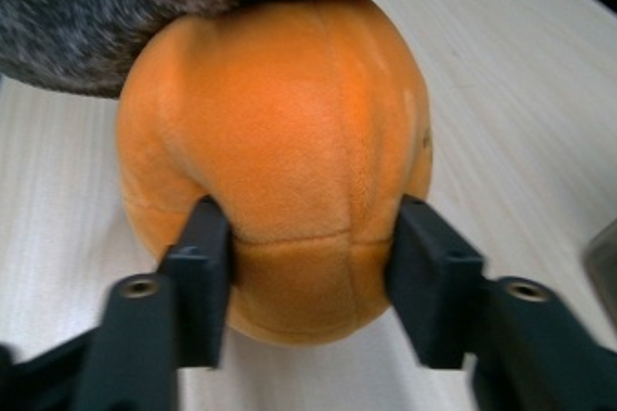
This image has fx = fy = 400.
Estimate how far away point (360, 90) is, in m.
0.079
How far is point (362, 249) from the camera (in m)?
0.084
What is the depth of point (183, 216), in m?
0.095
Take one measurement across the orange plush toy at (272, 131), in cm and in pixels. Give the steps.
Physical span ≈ 7.6 cm
Opposite edges: (249, 6), (311, 342)
Span in pixels = sqrt((311 - 249)^2 + (342 - 6)^2) = 342 px
